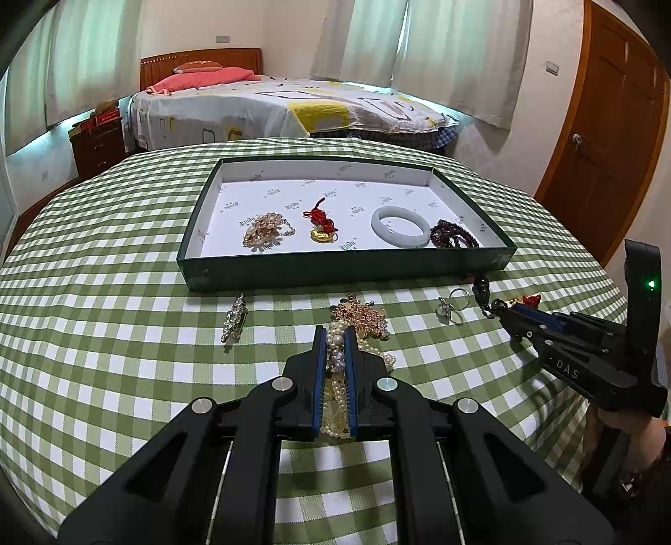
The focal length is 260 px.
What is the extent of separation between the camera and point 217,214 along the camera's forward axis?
0.259m

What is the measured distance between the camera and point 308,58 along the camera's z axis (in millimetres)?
1793

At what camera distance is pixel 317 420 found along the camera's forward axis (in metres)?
0.061

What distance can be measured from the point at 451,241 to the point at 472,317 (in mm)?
101

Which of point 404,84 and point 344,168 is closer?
point 344,168

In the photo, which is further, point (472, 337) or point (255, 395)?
point (472, 337)

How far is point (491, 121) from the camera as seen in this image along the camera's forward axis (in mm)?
1212

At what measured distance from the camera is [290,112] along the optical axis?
523 millimetres

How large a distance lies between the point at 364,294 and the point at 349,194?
0.170 metres

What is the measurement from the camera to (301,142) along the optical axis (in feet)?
1.692

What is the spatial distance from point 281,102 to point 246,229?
47.5cm

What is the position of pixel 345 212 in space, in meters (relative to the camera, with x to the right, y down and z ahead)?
(0.011, -0.067, 0.292)

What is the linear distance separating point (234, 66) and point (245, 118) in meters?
2.206

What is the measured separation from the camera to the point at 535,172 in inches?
48.93

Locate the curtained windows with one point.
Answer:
(420, 46)

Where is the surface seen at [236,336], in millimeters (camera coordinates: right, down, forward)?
(-66, 44, 160)

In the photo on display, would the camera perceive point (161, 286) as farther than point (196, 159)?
No

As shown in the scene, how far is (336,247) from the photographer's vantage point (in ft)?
0.797

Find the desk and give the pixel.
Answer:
(105, 294)
